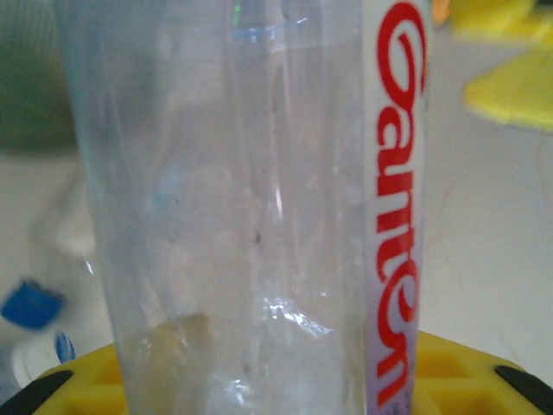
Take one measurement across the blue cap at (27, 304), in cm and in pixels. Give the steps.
Physical size ≈ 3.0 cm
Edge pixels: (9, 296), (54, 318)
Size in the image = √((54 − 9)² + (318 − 296)²) = 50 px
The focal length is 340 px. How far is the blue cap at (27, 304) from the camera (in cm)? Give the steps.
Distance from the camera = focal length × physical size / size in the image = 340 × 3.0 / 50 = 20.4 cm
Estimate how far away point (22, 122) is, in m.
0.225
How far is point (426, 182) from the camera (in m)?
0.314
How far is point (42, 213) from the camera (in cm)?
26.3
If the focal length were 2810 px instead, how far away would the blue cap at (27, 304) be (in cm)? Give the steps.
Distance from the camera = focal length × physical size / size in the image = 2810 × 3.0 / 50 = 168.6 cm
